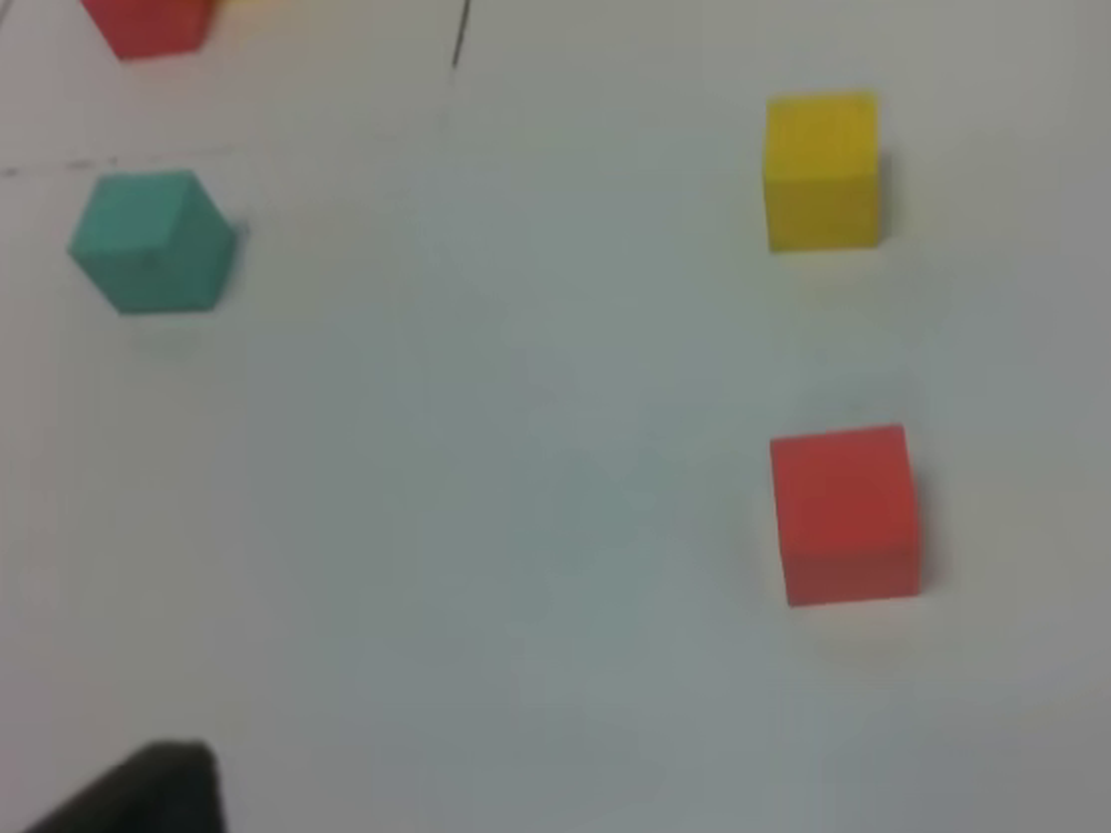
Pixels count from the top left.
* **nearer the camera, the yellow block located at column 824, row 172 or the red block located at column 844, row 513:** The red block
* **the yellow block located at column 824, row 172 width:** 4 cm
